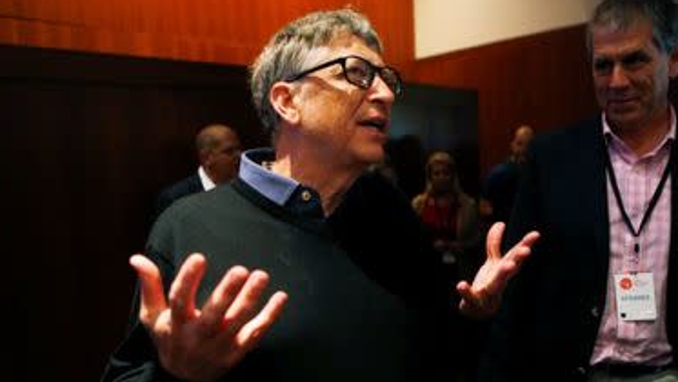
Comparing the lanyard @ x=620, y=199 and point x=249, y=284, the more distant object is the lanyard @ x=620, y=199.
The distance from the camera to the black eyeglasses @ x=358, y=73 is 4.6 feet.
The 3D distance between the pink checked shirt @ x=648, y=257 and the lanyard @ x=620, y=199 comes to 0.4 feet.
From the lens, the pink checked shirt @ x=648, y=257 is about 5.1 feet away.
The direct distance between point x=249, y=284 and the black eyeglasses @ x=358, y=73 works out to 1.6 feet.
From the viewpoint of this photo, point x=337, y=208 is 4.6 feet away.
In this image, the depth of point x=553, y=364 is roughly 5.2 feet.
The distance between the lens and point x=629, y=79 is 5.2 feet.
